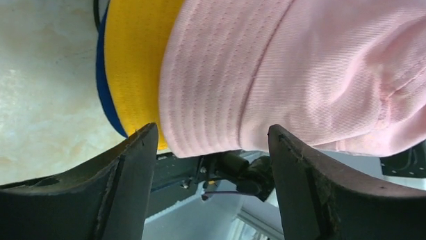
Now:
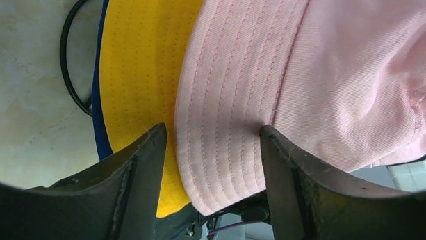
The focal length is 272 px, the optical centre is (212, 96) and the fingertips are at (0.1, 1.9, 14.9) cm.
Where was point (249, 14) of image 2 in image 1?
out of view
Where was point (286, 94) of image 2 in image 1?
[266, 64]
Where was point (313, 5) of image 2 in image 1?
out of view
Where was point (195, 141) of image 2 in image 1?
[177, 89]
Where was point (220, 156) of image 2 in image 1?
[197, 109]
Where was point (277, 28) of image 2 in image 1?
[270, 1]
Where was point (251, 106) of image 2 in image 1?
[232, 68]
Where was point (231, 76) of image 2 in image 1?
[219, 37]
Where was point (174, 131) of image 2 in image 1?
[160, 75]
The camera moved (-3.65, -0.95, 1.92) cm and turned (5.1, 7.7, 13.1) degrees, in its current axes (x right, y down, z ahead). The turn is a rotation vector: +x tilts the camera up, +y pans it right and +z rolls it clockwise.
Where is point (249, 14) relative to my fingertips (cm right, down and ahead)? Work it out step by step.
Match in image 1: out of view, so can't triangulate
Depth ≈ 14.2 cm
Right of the camera = (x − centre x) × depth / focal length = (249 − 212) × 14.2 / 272 = 1.9 cm
Down from the camera = (y − centre y) × depth / focal length = (14 − 96) × 14.2 / 272 = -4.3 cm
From the fingertips = (right, down, depth) − fingertips = (1.9, -4.3, 14.2) − (0.1, 1.9, 14.9) = (1.8, -6.2, -0.7) cm
Between the fingers? no
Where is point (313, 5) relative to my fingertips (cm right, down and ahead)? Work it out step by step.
Match in image 1: out of view, so can't triangulate
Depth ≈ 14.7 cm
Right of the camera = (x − centre x) × depth / focal length = (313 − 212) × 14.7 / 272 = 5.5 cm
Down from the camera = (y − centre y) × depth / focal length = (5 − 96) × 14.7 / 272 = -4.9 cm
From the fingertips = (right, down, depth) − fingertips = (5.5, -4.9, 14.7) − (0.1, 1.9, 14.9) = (5.4, -6.8, -0.2) cm
Between the fingers? no
